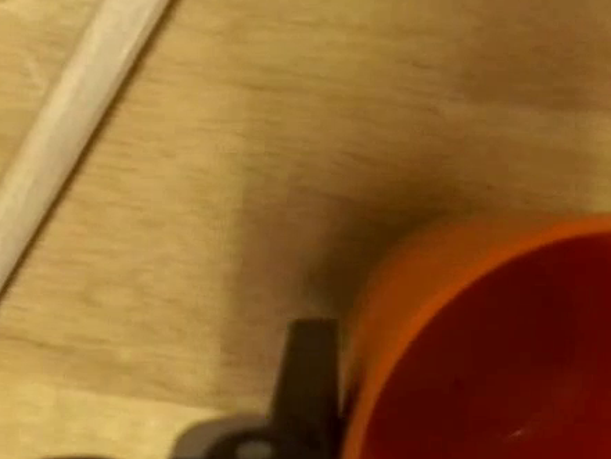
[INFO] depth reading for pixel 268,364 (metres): 0.231
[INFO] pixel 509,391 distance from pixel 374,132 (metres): 0.065
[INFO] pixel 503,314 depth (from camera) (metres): 0.222
